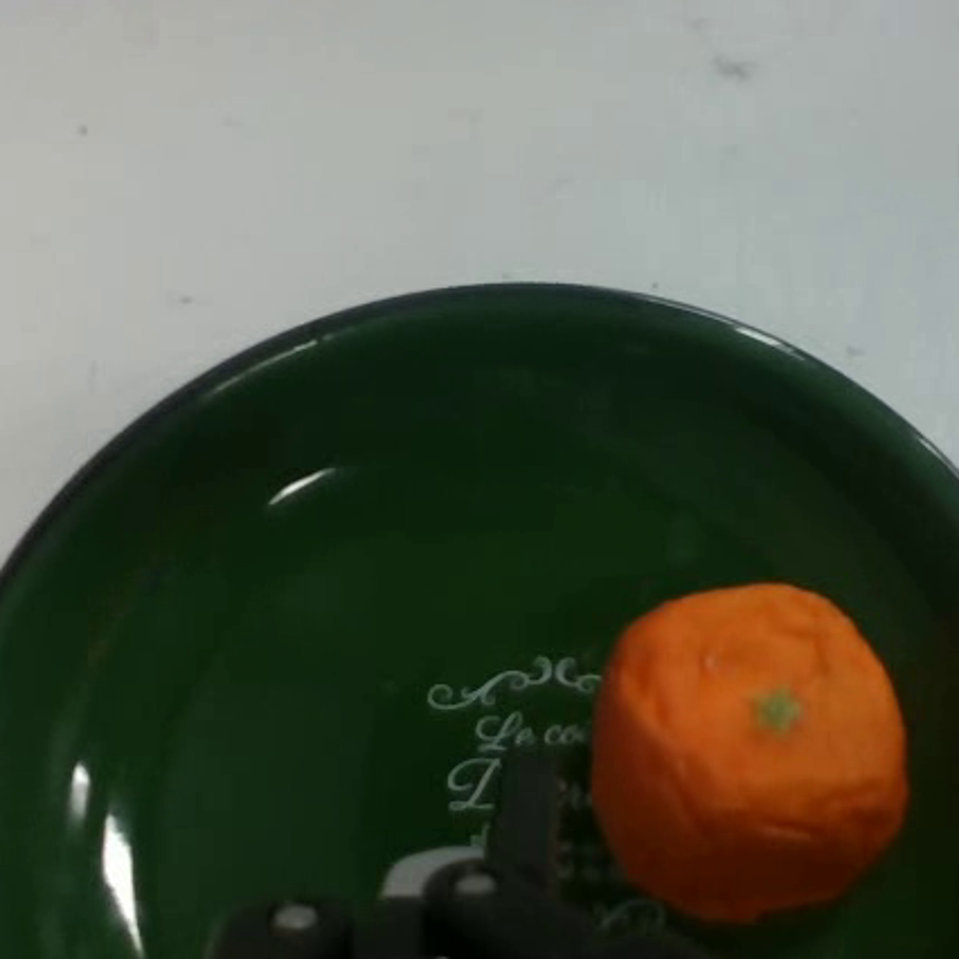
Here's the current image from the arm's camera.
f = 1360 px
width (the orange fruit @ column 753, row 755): 5.9 centimetres
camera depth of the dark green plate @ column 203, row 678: 28.9 centimetres
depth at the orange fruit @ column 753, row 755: 23.9 centimetres
